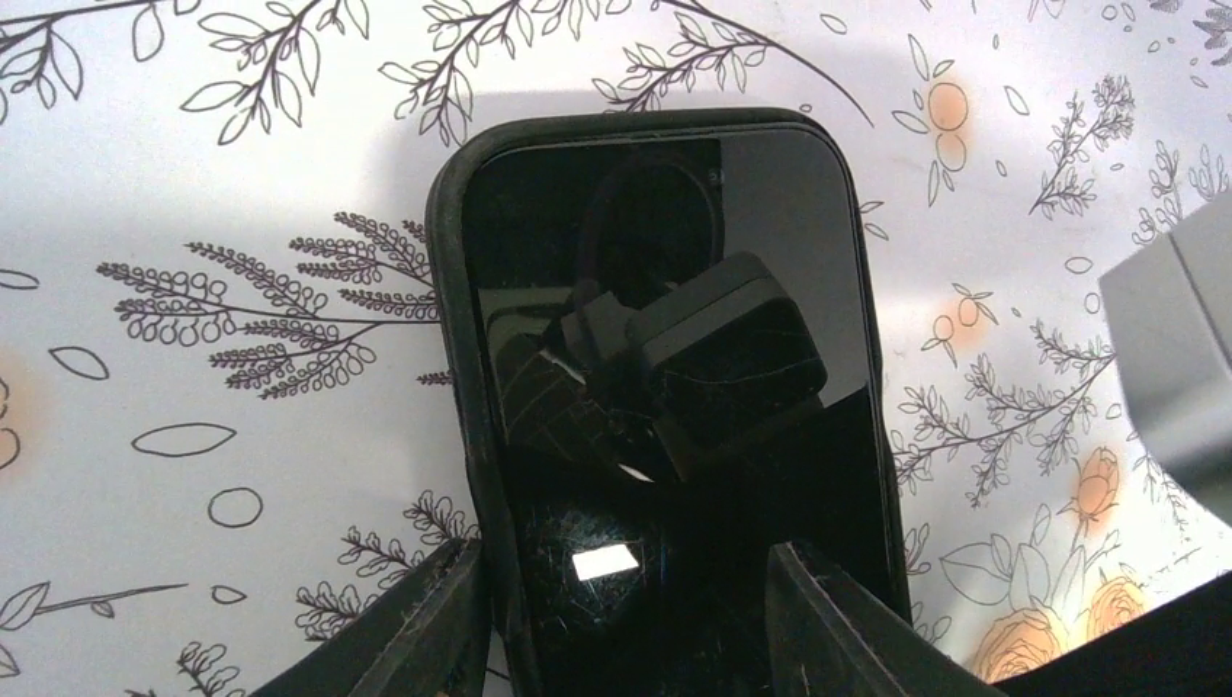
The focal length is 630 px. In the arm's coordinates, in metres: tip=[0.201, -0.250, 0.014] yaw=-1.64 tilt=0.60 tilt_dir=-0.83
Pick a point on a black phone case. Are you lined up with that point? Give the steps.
Black phone case: at (596, 129)
Going straight down, the gripper lands at: (630, 574)
Gap right in the image ≈ -0.005 m
Gap up in the image ≈ 0.067 m
Image right, in the arm's axes = (cos(yaw), sin(yaw)) = (cos(-1.64), sin(-1.64)) = (-0.069, -0.998)
Image up, in the arm's axes = (-sin(yaw), cos(yaw)) = (0.998, -0.069)
Move = gap right × image right + gap up × image up = -0.005 × (-0.069, -0.998) + 0.067 × (0.998, -0.069) = (0.067, 0.000) m
New position = tip + move = (0.201, -0.250) + (0.067, 0.000) = (0.268, -0.250) m
Distance to move = √(0.067² + 0.000²) = 0.067 m
Lined up (within 0.02 m)? 0.067 ≥ 0.02, so no
